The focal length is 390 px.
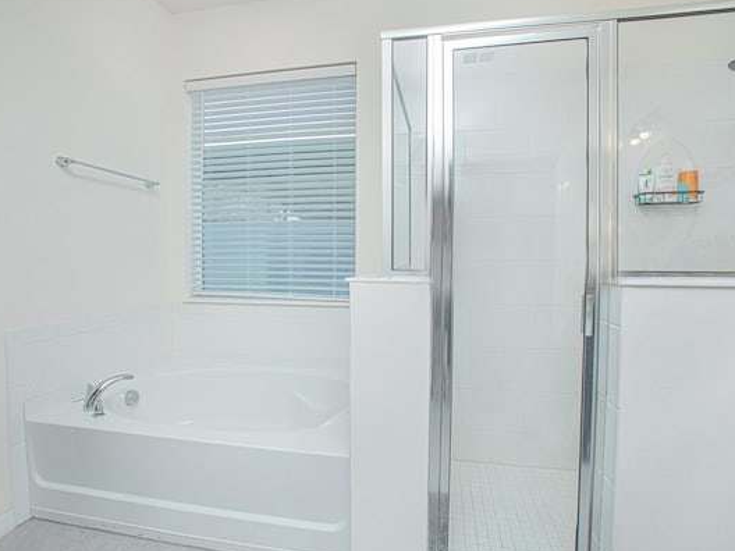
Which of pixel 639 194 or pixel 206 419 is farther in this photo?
pixel 206 419

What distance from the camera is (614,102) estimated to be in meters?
1.28

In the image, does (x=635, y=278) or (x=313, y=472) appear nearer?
(x=635, y=278)

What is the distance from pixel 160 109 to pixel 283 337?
1.59 meters

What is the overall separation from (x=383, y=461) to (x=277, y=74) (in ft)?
7.14

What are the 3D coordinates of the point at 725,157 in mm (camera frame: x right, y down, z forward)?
(1447, -475, 1607)

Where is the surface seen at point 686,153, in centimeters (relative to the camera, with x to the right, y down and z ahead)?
(133, -51, 166)

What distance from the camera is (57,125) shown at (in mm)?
1745

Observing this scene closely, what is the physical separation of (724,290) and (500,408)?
0.79 meters

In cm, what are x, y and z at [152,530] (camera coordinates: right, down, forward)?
(-84, 99, 150)

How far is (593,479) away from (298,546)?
3.40 feet

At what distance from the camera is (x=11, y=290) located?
1.55 metres

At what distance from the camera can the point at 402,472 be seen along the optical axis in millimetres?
1291

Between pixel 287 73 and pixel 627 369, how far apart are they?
7.38ft

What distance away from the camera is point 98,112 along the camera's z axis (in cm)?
196

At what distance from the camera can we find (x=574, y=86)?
4.34 feet

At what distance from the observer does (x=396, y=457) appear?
1.29 meters

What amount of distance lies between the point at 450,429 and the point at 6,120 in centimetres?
208

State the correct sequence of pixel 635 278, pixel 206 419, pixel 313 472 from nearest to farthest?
pixel 635 278 < pixel 313 472 < pixel 206 419

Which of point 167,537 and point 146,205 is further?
point 146,205

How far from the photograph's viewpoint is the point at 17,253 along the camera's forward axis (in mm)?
1570

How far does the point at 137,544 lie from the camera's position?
4.87 ft

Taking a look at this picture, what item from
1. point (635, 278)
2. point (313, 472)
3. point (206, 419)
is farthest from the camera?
point (206, 419)
